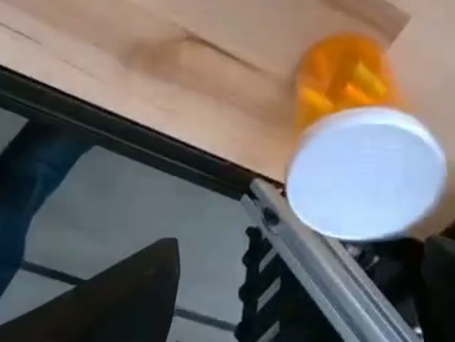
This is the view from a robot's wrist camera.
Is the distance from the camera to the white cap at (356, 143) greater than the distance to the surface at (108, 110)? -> No
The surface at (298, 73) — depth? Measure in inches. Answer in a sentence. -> Looking through the camera, the surface at (298, 73) is about 6.5 inches away.
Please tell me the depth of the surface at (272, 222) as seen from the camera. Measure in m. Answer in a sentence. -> From where the picture was taken, the surface at (272, 222) is about 0.205 meters away.
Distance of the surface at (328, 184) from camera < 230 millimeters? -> Yes
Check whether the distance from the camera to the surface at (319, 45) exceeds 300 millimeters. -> No
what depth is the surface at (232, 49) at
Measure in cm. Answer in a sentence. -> The z-distance from the camera to the surface at (232, 49) is 16.5 centimeters.
